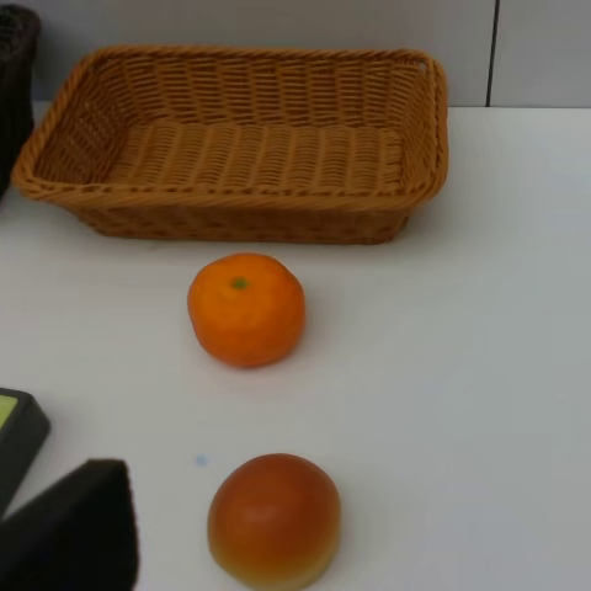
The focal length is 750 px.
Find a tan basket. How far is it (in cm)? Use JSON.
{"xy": [163, 142], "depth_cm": 65.2}
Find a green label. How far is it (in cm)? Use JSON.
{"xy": [6, 403], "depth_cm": 41.8}
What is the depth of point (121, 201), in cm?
49.9
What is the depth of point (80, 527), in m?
0.102
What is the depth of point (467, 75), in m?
0.677
